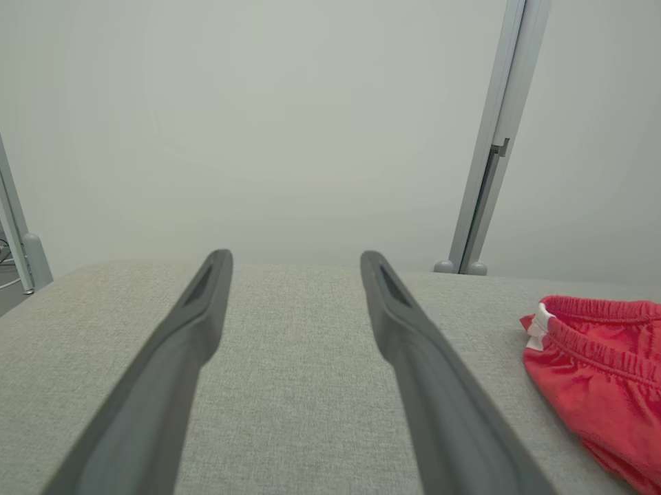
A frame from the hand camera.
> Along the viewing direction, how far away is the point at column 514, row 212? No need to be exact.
700 mm
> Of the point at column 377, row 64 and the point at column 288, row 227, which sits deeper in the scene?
the point at column 288, row 227
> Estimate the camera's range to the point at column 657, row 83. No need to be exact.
587 mm
